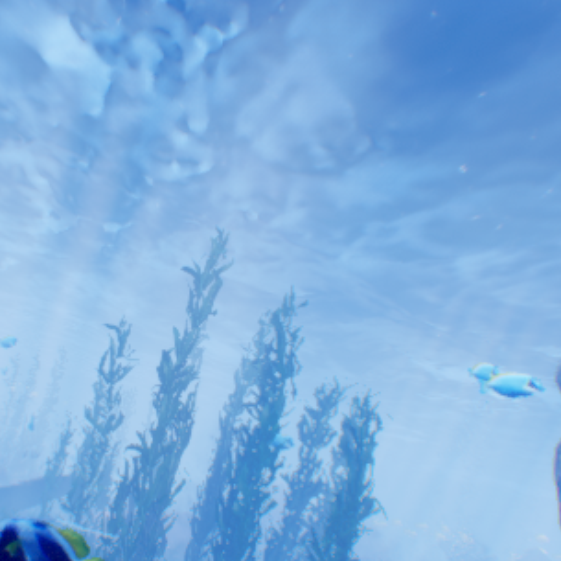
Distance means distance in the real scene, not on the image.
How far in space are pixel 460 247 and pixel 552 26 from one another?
9.09 metres

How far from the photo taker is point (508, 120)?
47.2ft

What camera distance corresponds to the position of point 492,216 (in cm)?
1820

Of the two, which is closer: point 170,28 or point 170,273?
point 170,28

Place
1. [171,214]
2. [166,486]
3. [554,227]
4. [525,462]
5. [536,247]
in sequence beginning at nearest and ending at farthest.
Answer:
[166,486] < [554,227] < [536,247] < [171,214] < [525,462]

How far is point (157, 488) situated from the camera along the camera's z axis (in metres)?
11.0

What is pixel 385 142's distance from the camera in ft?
52.0

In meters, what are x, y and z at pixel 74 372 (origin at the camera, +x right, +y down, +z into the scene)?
(-27.33, 12.19, 73.42)

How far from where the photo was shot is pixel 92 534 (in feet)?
53.4

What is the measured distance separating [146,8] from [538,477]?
203 feet

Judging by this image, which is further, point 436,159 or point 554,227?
point 554,227

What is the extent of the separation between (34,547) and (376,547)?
1505 inches

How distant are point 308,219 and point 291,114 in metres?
5.53

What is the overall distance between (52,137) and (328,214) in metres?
9.25

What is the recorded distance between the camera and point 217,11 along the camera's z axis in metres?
12.7

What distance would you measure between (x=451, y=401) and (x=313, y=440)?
27.8m

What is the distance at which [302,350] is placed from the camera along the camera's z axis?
120ft

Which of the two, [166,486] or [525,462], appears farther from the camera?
[525,462]

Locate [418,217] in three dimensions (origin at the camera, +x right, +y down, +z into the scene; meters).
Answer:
(3.92, -1.78, 19.05)

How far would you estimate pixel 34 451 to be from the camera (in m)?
22.1

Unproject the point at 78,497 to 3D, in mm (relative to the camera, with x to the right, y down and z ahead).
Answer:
(-4712, 5066, 12705)

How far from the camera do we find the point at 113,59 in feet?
47.6

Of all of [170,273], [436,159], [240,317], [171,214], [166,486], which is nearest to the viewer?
[166,486]
